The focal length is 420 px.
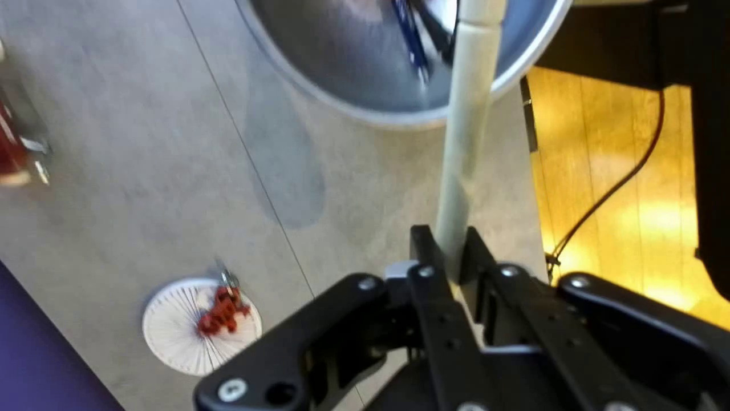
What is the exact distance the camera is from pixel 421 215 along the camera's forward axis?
0.372 metres

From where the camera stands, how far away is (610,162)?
126.0 centimetres

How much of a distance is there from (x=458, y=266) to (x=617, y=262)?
1.481 metres

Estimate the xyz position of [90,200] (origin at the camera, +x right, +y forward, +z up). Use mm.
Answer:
(-218, 332, 6)

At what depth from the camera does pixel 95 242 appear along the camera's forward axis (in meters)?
0.345

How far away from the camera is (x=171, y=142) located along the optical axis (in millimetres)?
324

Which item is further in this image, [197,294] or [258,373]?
[197,294]

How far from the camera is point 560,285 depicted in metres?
0.121

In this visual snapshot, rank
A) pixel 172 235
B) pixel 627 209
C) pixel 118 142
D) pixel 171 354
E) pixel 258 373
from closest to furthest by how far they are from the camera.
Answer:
1. pixel 258 373
2. pixel 118 142
3. pixel 172 235
4. pixel 171 354
5. pixel 627 209

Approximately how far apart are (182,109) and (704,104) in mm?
495

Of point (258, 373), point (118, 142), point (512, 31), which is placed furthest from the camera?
point (118, 142)

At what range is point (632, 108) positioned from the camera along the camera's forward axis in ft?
3.950

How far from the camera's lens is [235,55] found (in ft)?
0.997

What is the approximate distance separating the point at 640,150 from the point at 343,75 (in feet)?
4.214

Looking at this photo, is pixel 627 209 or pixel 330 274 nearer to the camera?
pixel 330 274

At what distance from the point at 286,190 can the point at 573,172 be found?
114.1 cm

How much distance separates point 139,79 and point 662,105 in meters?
1.367

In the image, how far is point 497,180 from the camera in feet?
1.207

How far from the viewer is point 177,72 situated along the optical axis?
304 millimetres

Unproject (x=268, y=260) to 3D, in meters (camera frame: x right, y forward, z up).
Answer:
(-0.087, 0.371, -0.046)

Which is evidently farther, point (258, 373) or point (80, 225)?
point (80, 225)

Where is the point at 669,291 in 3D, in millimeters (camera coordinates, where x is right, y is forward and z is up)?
(1056, 1462, -292)

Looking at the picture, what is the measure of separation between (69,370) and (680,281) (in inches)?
68.41
